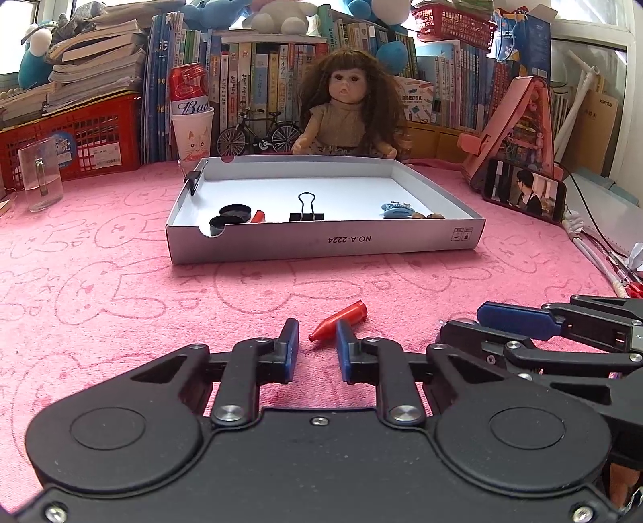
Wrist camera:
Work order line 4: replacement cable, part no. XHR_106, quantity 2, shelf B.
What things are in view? There is a long-haired doll, a white box lid, a binder clip, a small model bicycle, books, baskets, plush toys, a phone and black grippers.
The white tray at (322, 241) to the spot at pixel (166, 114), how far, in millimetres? 439
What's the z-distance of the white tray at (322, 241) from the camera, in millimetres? 245
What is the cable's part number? XHR_106
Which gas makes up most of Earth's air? Nitrogen
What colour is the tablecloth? The tablecloth is pink.
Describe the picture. Black robotic grippers face a shallow open box on a covered table, with a doll, books and toys behind it.
